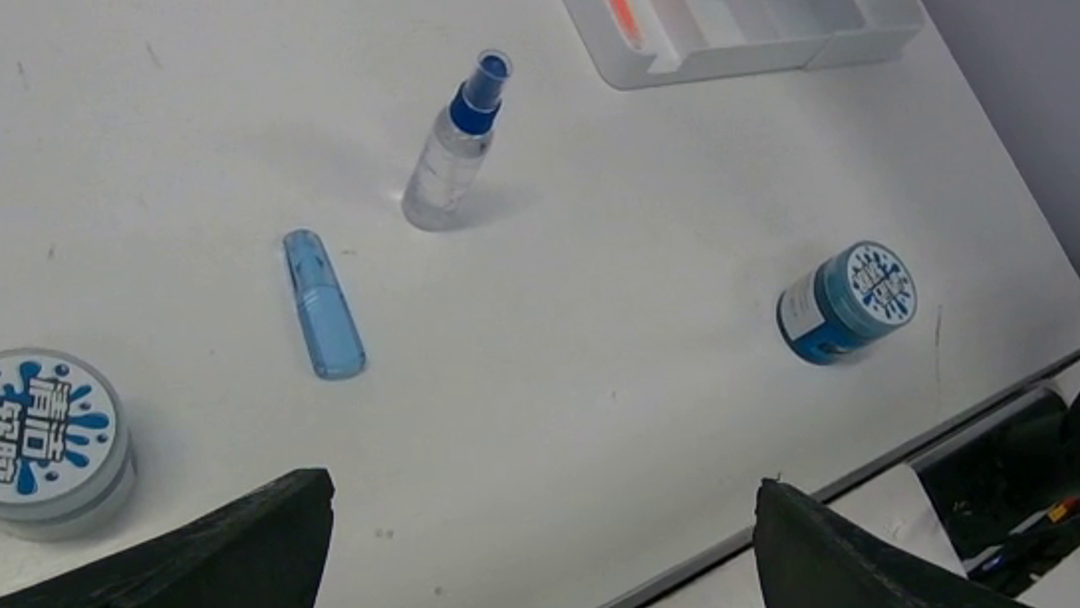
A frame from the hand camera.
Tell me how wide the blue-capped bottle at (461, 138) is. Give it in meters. Around 0.029 m across.
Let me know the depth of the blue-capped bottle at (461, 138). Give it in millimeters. I'd estimate 389 mm.
